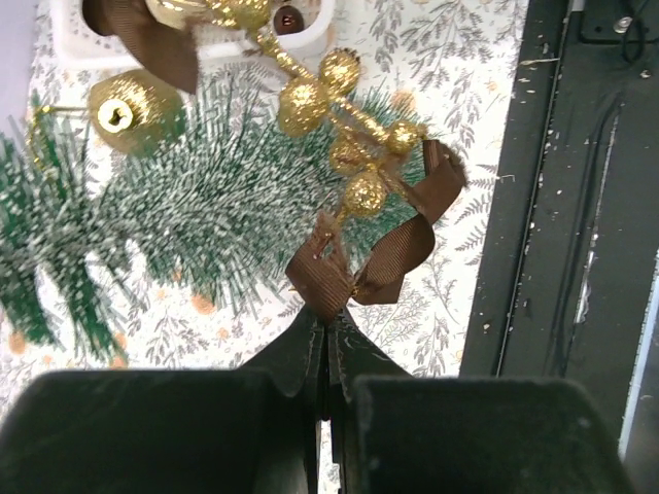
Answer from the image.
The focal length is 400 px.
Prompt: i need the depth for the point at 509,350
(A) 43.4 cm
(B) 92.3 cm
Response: (A) 43.4 cm

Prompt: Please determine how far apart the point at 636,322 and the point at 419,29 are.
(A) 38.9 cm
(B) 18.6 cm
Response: (A) 38.9 cm

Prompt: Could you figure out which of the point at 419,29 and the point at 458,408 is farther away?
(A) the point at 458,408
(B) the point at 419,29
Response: (B) the point at 419,29

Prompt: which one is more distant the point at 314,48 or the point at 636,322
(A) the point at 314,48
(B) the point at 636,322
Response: (A) the point at 314,48

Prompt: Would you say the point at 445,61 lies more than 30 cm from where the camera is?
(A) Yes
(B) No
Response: (A) Yes

